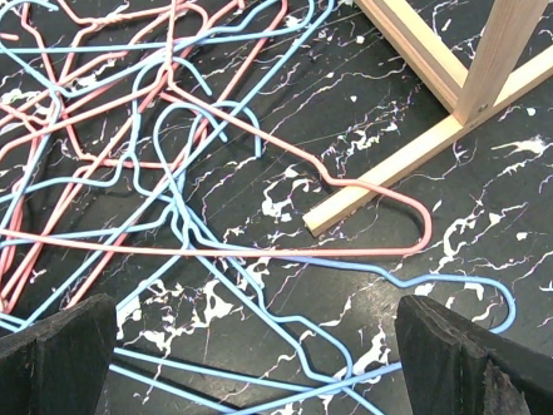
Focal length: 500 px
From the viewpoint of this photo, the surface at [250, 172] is 14.9 inches away.
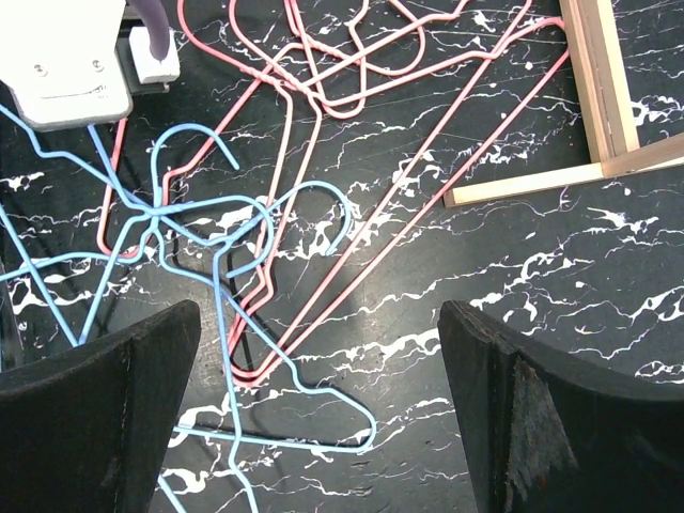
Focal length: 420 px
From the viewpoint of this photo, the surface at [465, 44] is 13.7 inches away.
